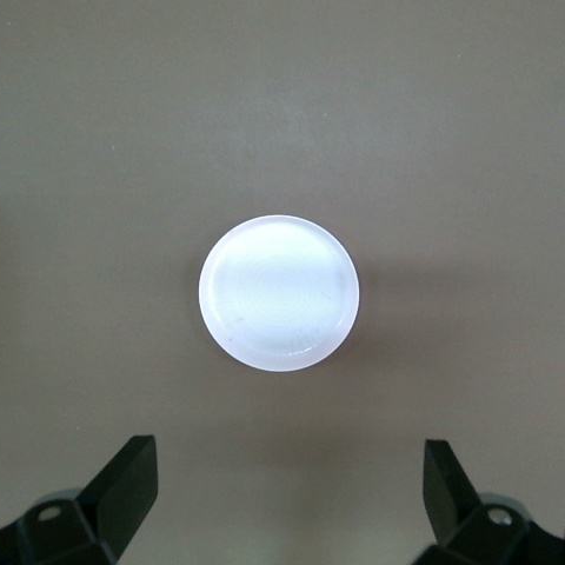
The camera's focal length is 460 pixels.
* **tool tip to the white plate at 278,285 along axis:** 38.6 centimeters
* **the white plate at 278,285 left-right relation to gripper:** left
